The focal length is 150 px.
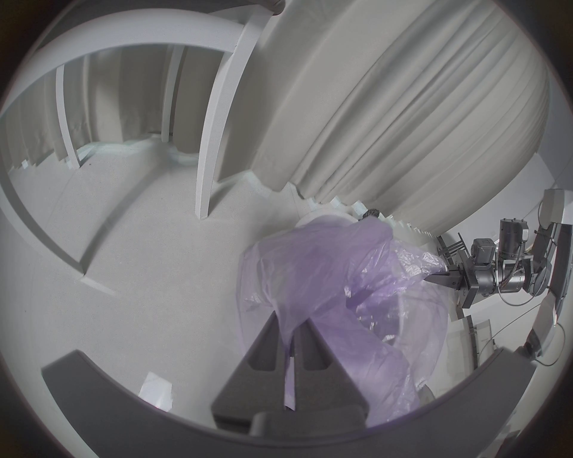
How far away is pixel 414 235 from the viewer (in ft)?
4.19

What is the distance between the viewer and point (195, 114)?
0.34 meters

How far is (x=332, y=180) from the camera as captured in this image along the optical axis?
0.54m

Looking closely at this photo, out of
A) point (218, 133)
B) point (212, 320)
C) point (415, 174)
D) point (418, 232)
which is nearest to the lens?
point (218, 133)

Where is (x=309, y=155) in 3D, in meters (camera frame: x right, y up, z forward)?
(0.081, 0.265, 0.521)

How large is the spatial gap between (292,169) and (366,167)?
35.8cm

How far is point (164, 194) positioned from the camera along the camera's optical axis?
35.3 centimetres

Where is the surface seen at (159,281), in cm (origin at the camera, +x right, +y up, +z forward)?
(-26.4, -10.9, 25.6)

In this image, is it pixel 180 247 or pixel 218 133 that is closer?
pixel 218 133

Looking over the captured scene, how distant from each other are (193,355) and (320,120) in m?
0.60

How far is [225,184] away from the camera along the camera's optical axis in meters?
0.48

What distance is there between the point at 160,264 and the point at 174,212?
14.2 cm

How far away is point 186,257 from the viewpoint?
1.023 ft

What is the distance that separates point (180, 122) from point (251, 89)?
0.26 metres

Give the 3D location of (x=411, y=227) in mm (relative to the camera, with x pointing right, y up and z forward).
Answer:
(1275, 16, 1312)

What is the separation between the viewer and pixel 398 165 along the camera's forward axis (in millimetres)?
605

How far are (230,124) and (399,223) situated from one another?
139.5 centimetres

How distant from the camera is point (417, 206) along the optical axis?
0.91 metres

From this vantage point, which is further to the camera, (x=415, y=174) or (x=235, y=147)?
(x=415, y=174)

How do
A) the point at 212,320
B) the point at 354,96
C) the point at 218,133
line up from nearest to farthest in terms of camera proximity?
the point at 218,133
the point at 212,320
the point at 354,96

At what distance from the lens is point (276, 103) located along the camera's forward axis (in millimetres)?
349

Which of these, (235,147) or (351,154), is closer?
(235,147)

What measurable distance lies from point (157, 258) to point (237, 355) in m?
0.27
